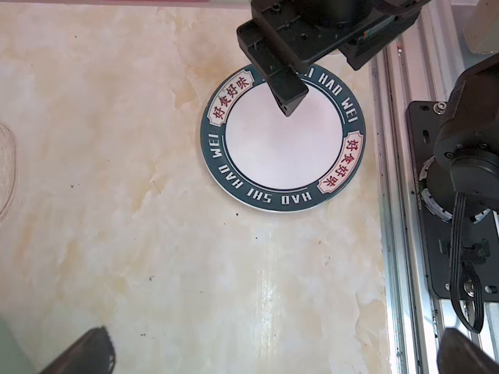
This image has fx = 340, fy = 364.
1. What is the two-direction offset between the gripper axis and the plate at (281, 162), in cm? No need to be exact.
1 right / 9 down
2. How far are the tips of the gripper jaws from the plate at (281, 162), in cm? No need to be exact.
27
